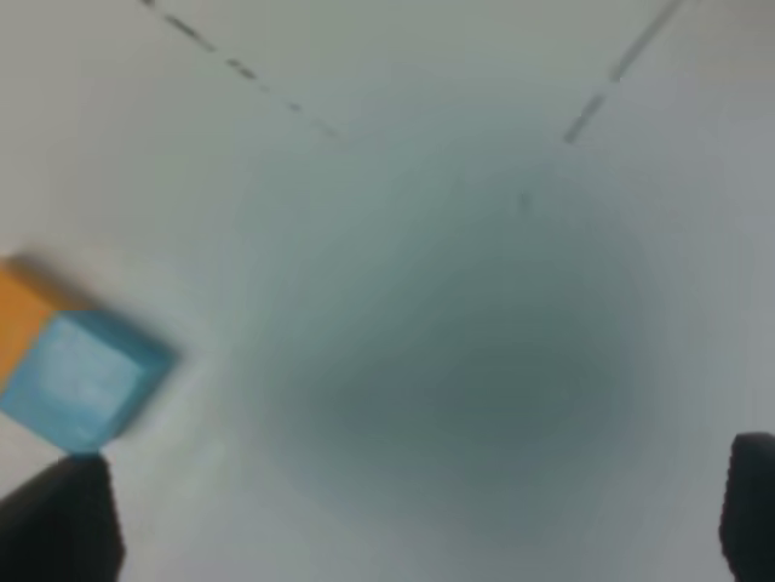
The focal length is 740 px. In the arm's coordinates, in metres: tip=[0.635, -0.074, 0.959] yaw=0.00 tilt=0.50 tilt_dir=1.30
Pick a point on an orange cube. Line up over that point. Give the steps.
Orange cube: at (21, 321)
Where the gripper would land: (311, 398)
Gap right in the picture ~ -0.110 m
Gap up in the picture ~ 0.032 m
Picture right, in the arm's axes = (cos(yaw), sin(yaw)) = (cos(0.00), sin(0.00)) = (1.000, 0.000)
Picture up, in the arm's axes = (-sin(yaw), cos(yaw)) = (0.000, 1.000)
Move = gap right * picture right + gap up * picture up = -0.110 * (1.000, 0.000) + 0.032 * (0.000, 1.000) = (-0.110, 0.032) m
Goal = tip + move = (0.635, -0.074) + (-0.110, 0.032) = (0.525, -0.042) m
Length of the move = sqrt((-0.110)**2 + 0.032**2) = 0.115 m
Lined up before moving (within 0.02 m)? 0.115 >= 0.02, so no
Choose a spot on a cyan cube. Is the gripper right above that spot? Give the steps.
Cyan cube: at (80, 383)
Where the gripper would land: (311, 398)
Gap right in the picture ~ -0.088 m
Gap up in the picture ~ 0.009 m
Picture right, in the arm's axes = (cos(yaw), sin(yaw)) = (cos(0.00), sin(0.00)) = (1.000, 0.000)
Picture up, in the arm's axes = (-sin(yaw), cos(yaw)) = (0.000, 1.000)
Move = gap right * picture right + gap up * picture up = -0.088 * (1.000, 0.000) + 0.009 * (0.000, 1.000) = (-0.088, 0.009) m
Goal = tip + move = (0.635, -0.074) + (-0.088, 0.009) = (0.547, -0.065) m
Length of the move = sqrt((-0.088)**2 + 0.009**2) = 0.088 m
Lined up (within 0.02 m)? 0.088 >= 0.02, so no
